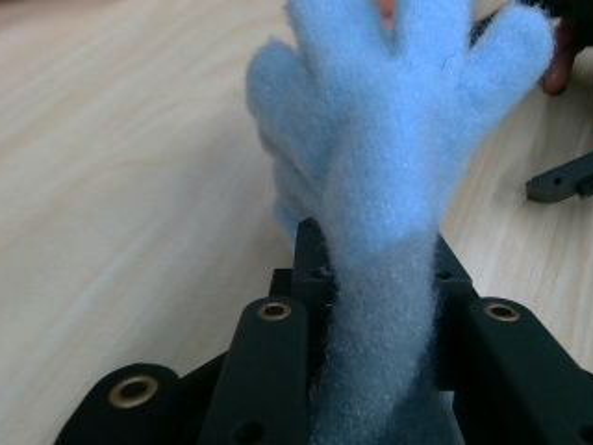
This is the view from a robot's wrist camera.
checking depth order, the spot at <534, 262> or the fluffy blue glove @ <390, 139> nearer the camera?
fluffy blue glove @ <390, 139>

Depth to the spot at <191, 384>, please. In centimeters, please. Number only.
6.6

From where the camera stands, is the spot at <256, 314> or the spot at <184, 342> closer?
spot at <256, 314>

